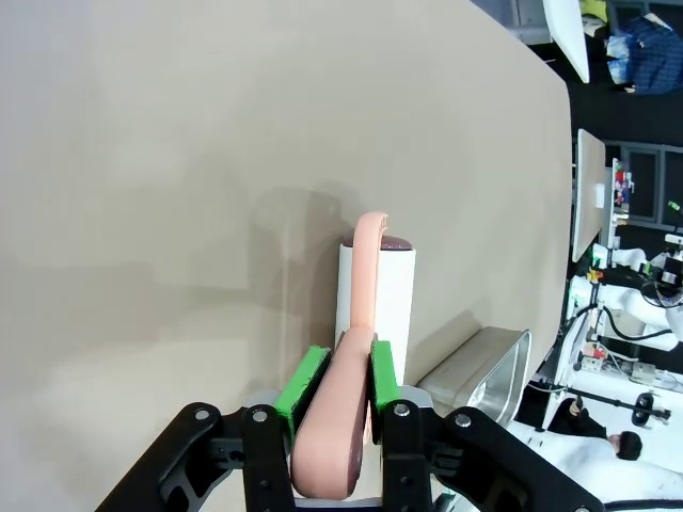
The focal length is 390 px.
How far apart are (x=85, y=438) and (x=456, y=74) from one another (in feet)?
1.215

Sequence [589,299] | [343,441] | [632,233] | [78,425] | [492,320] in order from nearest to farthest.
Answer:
[343,441]
[78,425]
[492,320]
[589,299]
[632,233]

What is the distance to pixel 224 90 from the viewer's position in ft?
0.531

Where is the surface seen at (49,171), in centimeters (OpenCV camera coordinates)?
(-10.8, -3.4, 11.3)

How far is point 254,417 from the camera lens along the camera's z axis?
104 millimetres

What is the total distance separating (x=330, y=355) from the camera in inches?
5.99

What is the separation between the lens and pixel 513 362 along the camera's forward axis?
419 mm

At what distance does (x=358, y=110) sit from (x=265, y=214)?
0.092 metres

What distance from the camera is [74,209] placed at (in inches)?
4.86

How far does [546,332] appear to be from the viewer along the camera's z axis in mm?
718

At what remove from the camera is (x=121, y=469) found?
14.6 centimetres

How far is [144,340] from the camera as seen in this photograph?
15.3 cm

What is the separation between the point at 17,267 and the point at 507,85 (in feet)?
1.579

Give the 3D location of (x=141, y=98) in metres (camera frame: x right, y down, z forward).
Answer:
(-0.081, -0.067, 0.135)

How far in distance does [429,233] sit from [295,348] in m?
0.150

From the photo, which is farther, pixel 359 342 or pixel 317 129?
pixel 317 129

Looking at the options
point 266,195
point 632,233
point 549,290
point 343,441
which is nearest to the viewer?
point 343,441

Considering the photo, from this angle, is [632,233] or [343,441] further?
[632,233]

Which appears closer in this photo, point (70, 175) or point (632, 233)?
point (70, 175)

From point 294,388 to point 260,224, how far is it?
0.309 ft

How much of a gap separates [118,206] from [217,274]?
2.24 inches

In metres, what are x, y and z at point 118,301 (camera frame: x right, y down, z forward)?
(-0.091, 0.016, 0.142)

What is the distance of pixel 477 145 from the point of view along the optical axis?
0.354 m
